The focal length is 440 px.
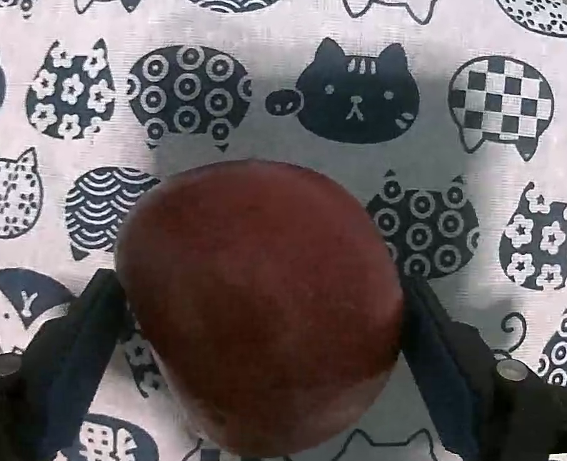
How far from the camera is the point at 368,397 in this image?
0.099 metres

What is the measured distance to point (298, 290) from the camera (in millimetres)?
85

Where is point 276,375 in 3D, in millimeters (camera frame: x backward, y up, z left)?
(-85, -29, 1)

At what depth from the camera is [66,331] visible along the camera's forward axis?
0.276 ft

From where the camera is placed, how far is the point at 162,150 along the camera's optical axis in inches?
5.54

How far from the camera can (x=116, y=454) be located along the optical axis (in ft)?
0.448

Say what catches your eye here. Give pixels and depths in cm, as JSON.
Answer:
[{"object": "red apple", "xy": [263, 305], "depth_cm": 8.3}]

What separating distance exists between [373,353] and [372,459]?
0.229 feet

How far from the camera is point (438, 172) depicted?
0.138 m

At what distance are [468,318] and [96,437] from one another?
13.5 cm

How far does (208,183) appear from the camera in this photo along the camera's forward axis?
0.094 meters

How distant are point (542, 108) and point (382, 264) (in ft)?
0.294

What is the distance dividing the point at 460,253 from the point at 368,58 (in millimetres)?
70

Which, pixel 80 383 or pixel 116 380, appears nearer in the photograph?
pixel 80 383

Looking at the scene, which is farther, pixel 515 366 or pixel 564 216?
pixel 564 216

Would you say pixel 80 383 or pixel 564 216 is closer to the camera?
pixel 80 383

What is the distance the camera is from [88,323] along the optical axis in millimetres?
89

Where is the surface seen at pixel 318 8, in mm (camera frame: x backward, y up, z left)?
(-130, 71, -12)
